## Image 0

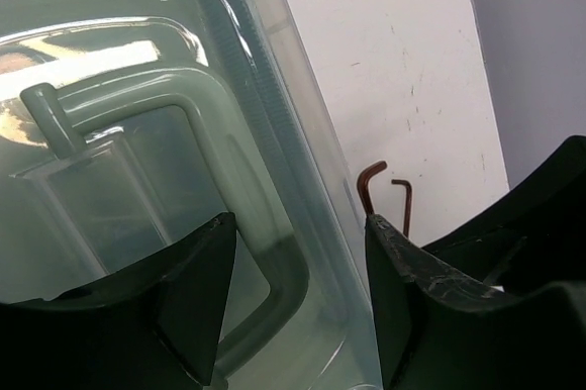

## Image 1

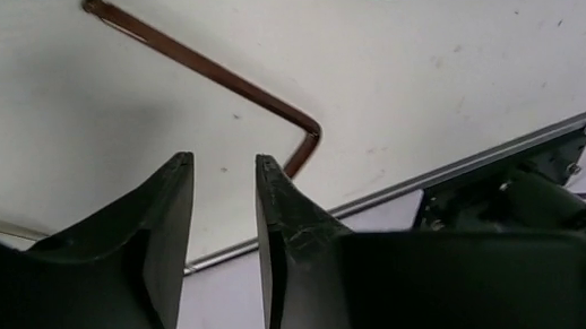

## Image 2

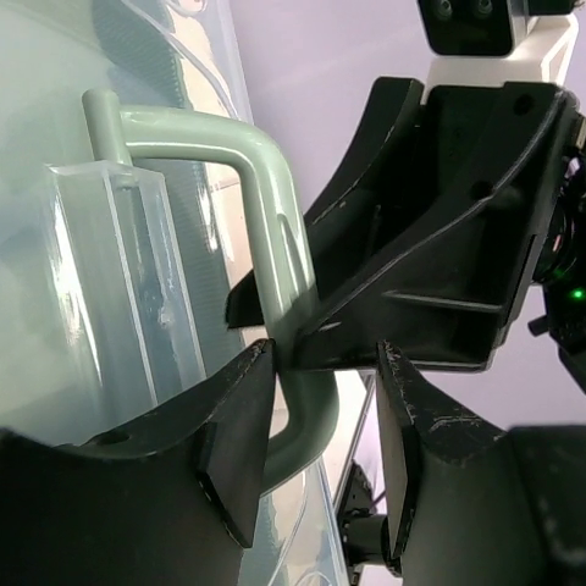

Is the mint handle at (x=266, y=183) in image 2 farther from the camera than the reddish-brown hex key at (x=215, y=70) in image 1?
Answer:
no
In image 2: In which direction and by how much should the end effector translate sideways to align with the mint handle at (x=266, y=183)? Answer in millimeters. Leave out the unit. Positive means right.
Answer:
-18
